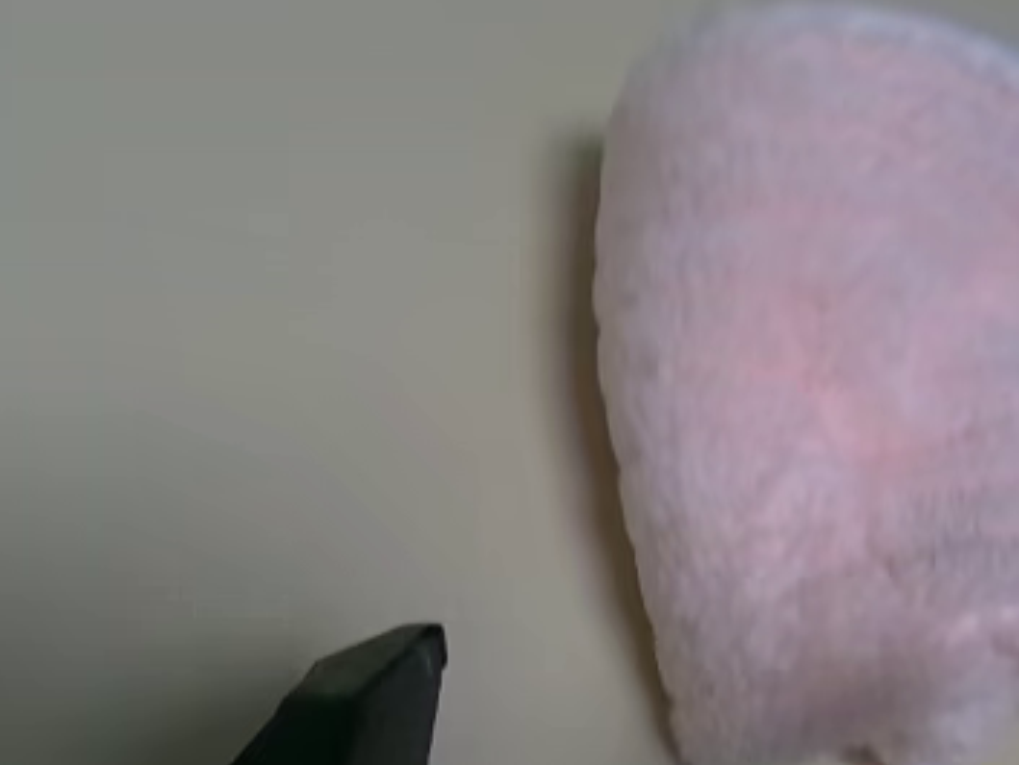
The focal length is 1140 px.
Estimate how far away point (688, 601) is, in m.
0.174
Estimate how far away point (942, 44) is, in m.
0.191
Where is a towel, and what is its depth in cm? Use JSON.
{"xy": [965, 503], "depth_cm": 17.6}
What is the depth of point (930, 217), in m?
0.192
